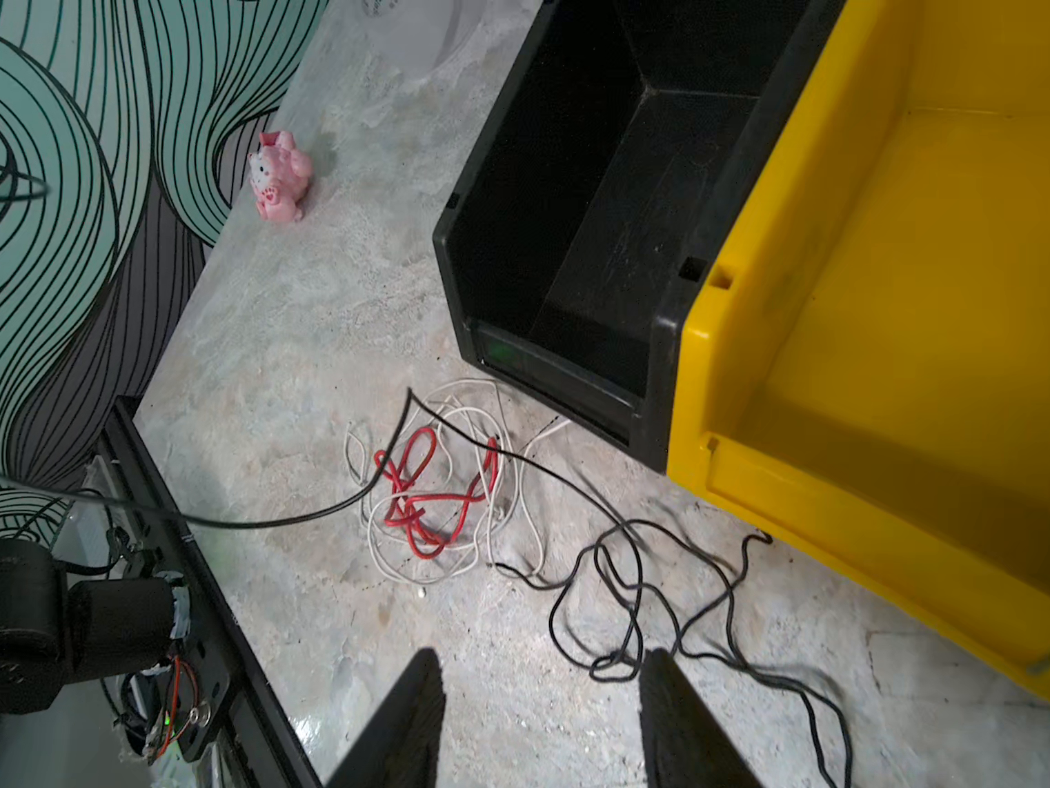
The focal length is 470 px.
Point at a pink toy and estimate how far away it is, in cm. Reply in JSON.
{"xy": [281, 165], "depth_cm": 39.0}
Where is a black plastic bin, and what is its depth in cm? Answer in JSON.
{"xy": [649, 93], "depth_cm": 25.1}
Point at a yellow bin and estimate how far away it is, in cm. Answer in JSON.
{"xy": [929, 386], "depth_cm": 16.4}
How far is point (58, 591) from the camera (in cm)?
30.8
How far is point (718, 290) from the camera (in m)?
0.131
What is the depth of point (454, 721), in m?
0.233
